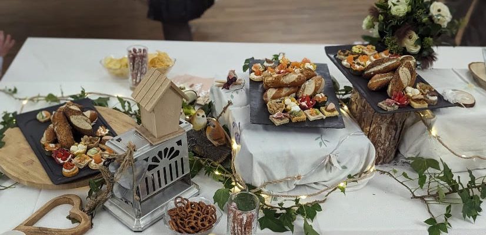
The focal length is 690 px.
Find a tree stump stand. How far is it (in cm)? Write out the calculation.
Position in the image: (378, 127)
Opposite edges: (352, 91), (396, 151)
Apparent size = √((396 − 352)² + (151 − 91)²) = 74 px
Physical size ≈ 17.5 cm
Distance = focal length × physical size ÷ apparent size = 690 × 17.5 ÷ 74 = 163.2 cm
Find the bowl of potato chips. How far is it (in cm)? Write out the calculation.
Position in the image: (123, 64)
Opposite edges: (103, 66), (175, 60)
Apparent size = √((175 − 103)² + (66 − 60)²) = 72 px
Physical size ≈ 20.4 cm
Distance = focal length × physical size ÷ apparent size = 690 × 20.4 ÷ 72 = 195.5 cm
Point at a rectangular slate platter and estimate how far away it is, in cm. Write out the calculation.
Position in the image: (378, 94)
Opposite edges: (326, 53), (454, 106)
Apparent size = √((454 − 326)² + (106 − 53)²) = 139 px
Physical size ≈ 33.0 cm
Distance = focal length × physical size ÷ apparent size = 690 × 33.0 ÷ 139 = 163.8 cm
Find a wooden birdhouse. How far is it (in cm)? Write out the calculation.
Position in the image: (158, 106)
Opposite edges: (155, 69), (161, 141)
Apparent size = √((161 − 155)² + (141 − 69)²) = 72 px
Physical size ≈ 15.1 cm
Distance = focal length × physical size ÷ apparent size = 690 × 15.1 ÷ 72 = 144.7 cm
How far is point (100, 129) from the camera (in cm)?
167.4
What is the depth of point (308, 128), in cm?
157.2
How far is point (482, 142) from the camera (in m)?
1.626
